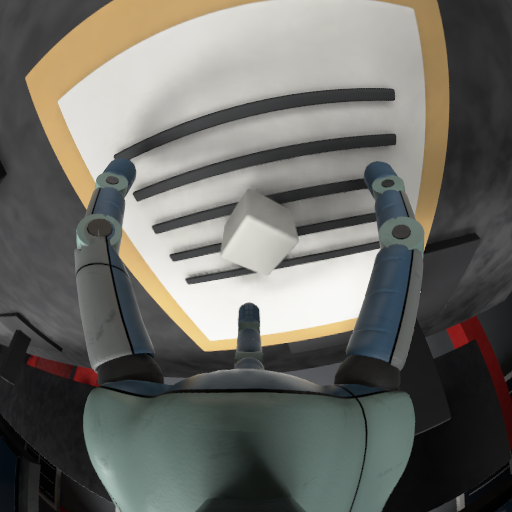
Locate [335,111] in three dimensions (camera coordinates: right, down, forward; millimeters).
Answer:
(46, -84, 106)

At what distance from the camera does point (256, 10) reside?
6.5 centimetres

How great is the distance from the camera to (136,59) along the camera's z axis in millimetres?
78

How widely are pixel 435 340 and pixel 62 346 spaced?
2.565 metres

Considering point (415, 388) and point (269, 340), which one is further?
point (269, 340)

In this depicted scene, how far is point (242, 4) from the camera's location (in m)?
0.065

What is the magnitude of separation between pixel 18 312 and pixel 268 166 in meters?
0.676

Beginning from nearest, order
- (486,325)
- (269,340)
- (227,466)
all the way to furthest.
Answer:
1. (227,466)
2. (269,340)
3. (486,325)

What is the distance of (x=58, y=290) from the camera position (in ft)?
0.842

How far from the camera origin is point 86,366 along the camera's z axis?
0.541 meters

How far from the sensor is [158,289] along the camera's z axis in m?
0.217

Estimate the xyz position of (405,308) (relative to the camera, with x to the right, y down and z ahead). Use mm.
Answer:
(41, 14, 51)

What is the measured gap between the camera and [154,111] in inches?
4.04

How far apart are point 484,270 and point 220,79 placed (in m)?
0.473

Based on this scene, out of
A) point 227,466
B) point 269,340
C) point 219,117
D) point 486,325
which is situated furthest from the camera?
point 486,325

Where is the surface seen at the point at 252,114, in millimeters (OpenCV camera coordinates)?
(-2, -77, 105)

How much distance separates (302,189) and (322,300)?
0.435 ft

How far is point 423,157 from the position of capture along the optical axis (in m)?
0.120

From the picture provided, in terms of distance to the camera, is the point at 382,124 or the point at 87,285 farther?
the point at 382,124

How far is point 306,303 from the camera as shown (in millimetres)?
229

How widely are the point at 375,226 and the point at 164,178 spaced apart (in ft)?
0.532

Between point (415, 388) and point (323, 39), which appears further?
point (415, 388)

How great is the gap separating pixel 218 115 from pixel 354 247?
14.0 centimetres
